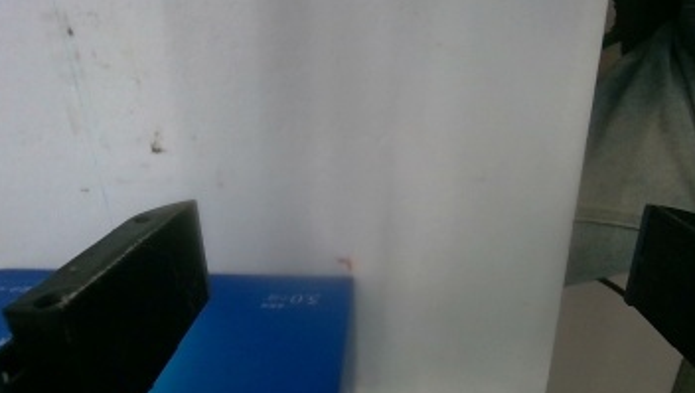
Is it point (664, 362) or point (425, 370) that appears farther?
point (664, 362)

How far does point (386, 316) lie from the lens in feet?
0.971

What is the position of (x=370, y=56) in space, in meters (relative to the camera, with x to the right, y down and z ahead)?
(0.013, -0.078, 0.239)

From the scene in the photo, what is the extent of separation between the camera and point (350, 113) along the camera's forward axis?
0.251 meters

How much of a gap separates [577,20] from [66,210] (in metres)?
0.330

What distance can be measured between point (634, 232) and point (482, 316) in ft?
0.562

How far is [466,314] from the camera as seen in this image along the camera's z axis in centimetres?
29.0

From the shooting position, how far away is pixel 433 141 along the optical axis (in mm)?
252

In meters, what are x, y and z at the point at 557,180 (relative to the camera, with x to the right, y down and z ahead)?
(0.128, -0.010, 0.253)

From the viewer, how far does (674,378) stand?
40.82 inches

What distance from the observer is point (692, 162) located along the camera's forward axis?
33.3 cm

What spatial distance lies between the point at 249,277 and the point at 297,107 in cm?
11.7

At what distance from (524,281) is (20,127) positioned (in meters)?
0.330

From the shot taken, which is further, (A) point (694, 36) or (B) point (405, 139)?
(A) point (694, 36)

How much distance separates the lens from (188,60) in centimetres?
24.9

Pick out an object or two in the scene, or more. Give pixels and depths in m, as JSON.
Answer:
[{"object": "blue box", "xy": [251, 350], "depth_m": 0.220}]

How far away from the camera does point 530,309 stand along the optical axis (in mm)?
285

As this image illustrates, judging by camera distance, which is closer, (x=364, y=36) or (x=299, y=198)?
(x=364, y=36)
